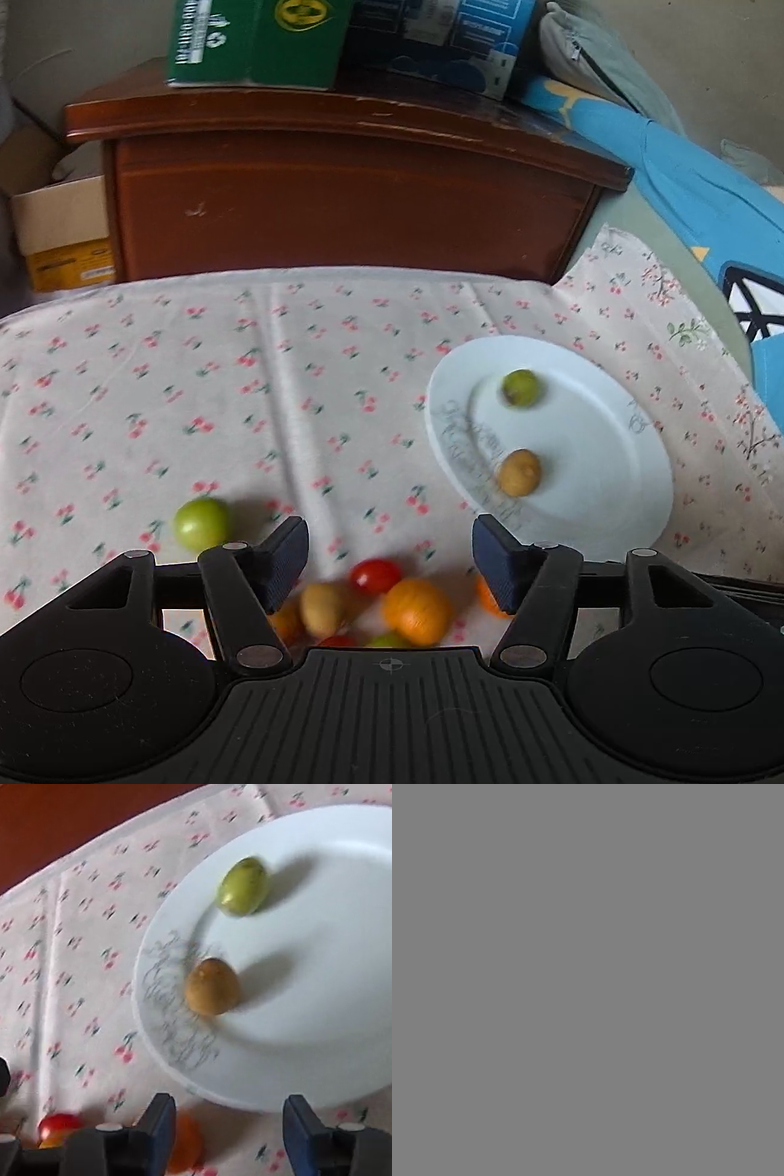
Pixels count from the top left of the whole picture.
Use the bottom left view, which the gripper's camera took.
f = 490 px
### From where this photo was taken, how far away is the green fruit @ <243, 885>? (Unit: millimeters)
278 millimeters

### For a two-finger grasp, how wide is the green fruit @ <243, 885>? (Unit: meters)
0.028 meters

